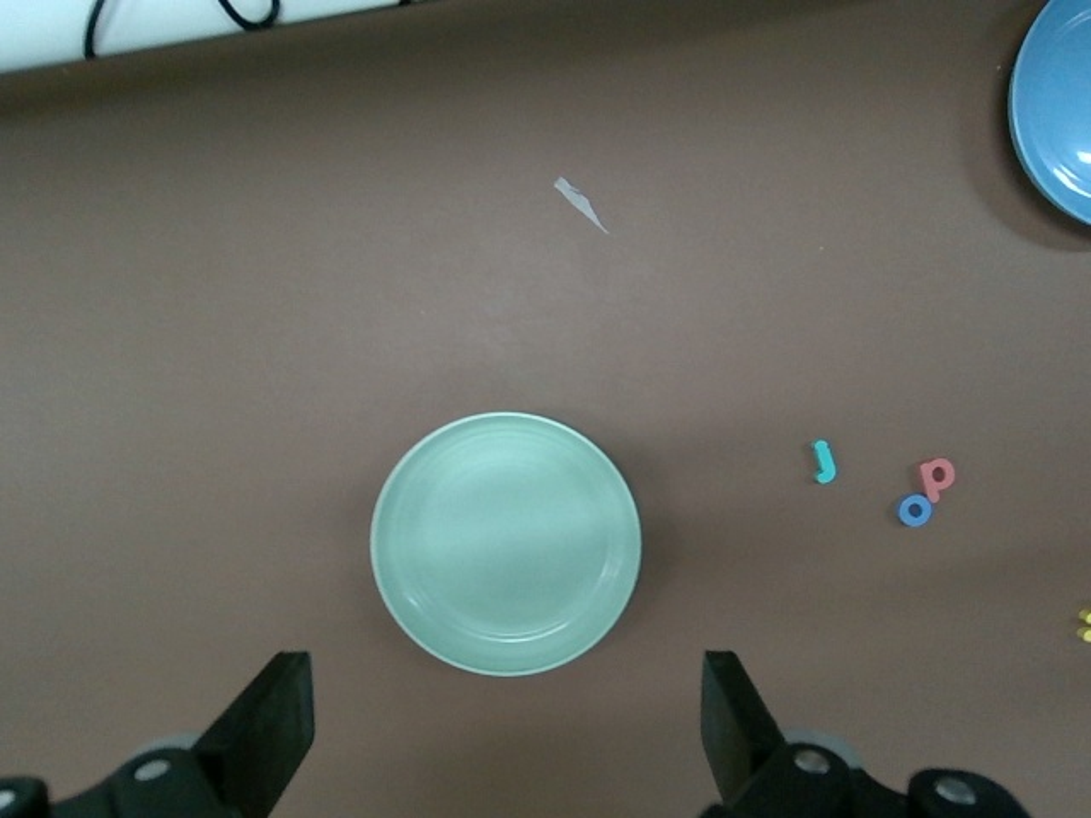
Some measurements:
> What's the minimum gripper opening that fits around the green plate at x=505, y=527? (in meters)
approximately 0.20 meters
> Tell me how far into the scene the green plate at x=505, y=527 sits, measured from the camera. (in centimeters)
approximately 51 centimeters
